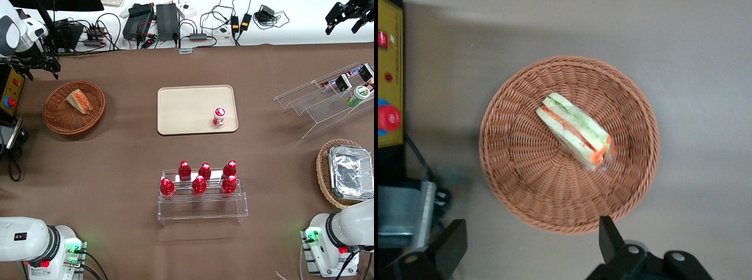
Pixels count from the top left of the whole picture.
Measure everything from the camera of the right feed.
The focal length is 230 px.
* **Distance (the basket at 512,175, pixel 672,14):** 16 inches
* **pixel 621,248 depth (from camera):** 4 inches
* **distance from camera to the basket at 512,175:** 16 inches
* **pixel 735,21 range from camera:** 15 inches
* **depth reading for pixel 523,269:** 18 inches
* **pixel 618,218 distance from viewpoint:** 15 inches
